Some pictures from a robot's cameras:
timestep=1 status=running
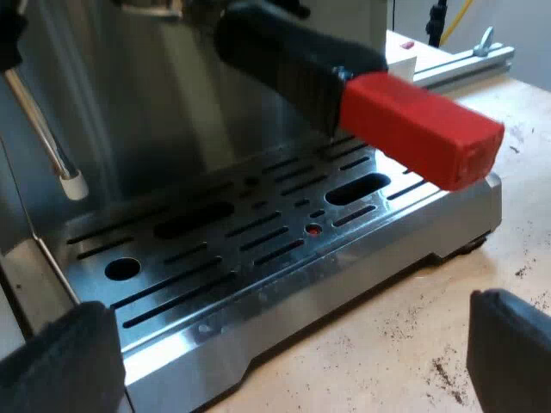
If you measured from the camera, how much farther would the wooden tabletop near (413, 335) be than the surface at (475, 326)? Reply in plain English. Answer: Estimated 0.215 m.
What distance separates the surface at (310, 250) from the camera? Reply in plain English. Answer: 0.307 m, roughly.
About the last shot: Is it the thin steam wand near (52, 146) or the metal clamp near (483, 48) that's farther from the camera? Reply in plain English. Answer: The metal clamp, I'd say.
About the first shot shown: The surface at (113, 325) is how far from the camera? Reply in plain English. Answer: Approximately 0.119 m.
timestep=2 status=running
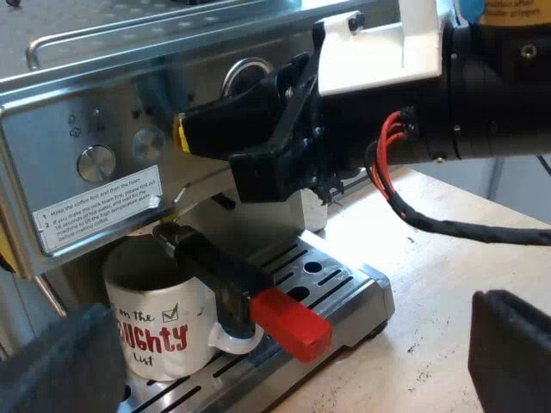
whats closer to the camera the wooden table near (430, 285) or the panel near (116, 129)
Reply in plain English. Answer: That would be the panel.
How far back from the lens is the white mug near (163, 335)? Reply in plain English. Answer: I'd estimate 0.388 m.
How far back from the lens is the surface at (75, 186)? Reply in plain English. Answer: The surface at (75, 186) sits about 0.257 m away.
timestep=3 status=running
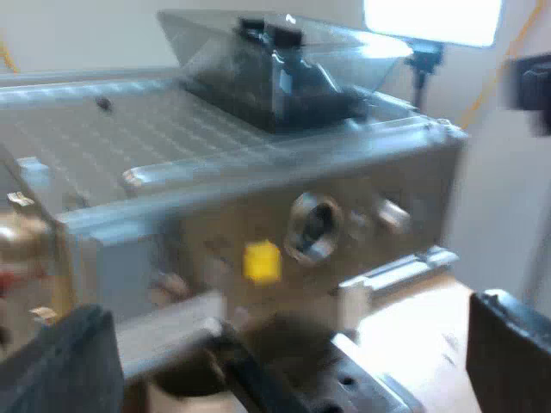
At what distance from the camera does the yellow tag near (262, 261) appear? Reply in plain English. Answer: The depth is 0.308 m.
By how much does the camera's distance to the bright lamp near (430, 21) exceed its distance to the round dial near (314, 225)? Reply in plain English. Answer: It's 0.792 m farther away.
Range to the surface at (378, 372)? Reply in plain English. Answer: About 0.540 m from the camera.
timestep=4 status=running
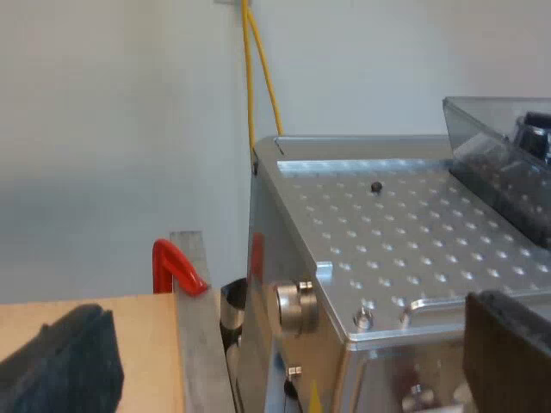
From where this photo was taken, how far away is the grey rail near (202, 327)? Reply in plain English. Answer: The camera is 0.634 m from the grey rail near (202, 327).
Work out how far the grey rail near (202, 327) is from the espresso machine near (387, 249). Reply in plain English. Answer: They're about 0.366 m apart.
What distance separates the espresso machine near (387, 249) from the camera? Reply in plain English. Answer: Looks like 0.326 m.
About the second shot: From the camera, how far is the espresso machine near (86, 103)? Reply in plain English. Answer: Maybe 0.247 m.
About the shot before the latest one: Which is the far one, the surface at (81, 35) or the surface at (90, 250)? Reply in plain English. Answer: Probably the surface at (81, 35).
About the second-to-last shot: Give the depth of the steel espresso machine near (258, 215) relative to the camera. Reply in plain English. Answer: About 0.299 m from the camera.
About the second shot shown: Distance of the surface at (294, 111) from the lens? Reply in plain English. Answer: The depth is 0.244 m.
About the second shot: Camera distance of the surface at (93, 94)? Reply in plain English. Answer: 0.248 m, roughly.
